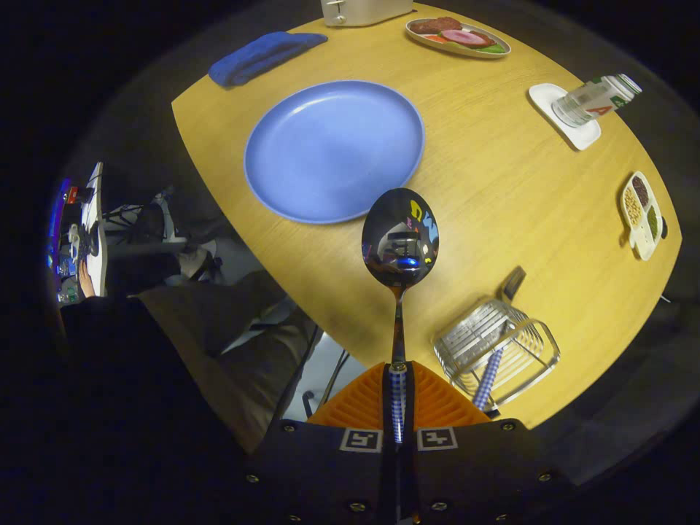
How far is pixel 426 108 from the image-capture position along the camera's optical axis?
23.0 centimetres

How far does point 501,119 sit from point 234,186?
0.365 m

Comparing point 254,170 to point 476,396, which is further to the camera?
point 254,170

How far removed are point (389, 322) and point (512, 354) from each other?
0.172 meters

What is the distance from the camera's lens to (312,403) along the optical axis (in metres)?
1.069

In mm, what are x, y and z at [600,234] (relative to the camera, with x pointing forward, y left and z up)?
(197, -350, 55)

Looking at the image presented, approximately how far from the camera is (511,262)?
0.231 meters

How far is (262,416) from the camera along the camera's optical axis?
301 millimetres

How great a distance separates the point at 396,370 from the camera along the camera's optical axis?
11.5 cm

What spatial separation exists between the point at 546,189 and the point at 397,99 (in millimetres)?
226

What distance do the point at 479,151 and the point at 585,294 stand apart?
0.897 ft

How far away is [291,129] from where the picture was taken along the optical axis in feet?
0.818

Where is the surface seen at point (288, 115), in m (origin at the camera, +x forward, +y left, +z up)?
(0.241, 0.090, 0.210)

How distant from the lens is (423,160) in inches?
9.42

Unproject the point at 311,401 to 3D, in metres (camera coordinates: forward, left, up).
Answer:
(1.072, 0.250, -0.836)

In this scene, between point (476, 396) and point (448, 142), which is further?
point (448, 142)

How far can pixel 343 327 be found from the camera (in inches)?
10.66

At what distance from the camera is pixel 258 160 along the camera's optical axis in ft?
0.832

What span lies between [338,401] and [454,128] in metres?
0.320

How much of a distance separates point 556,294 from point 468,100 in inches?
12.73

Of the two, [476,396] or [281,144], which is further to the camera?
[281,144]
